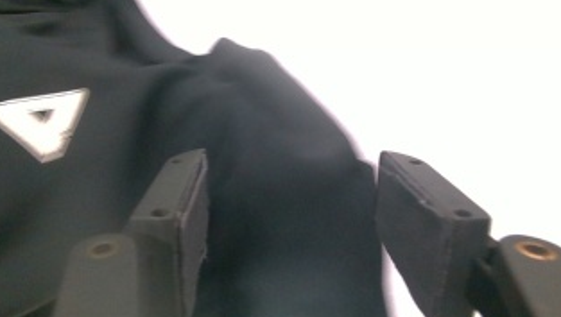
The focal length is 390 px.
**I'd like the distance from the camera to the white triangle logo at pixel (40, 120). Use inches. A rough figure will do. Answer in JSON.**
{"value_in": 7}

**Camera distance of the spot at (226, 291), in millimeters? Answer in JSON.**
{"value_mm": 149}

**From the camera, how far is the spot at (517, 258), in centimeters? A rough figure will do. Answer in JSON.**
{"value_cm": 6}

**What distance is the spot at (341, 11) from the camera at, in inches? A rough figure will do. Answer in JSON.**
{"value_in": 10}

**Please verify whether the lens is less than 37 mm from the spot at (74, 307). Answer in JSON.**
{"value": false}

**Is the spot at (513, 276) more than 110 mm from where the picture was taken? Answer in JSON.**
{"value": false}

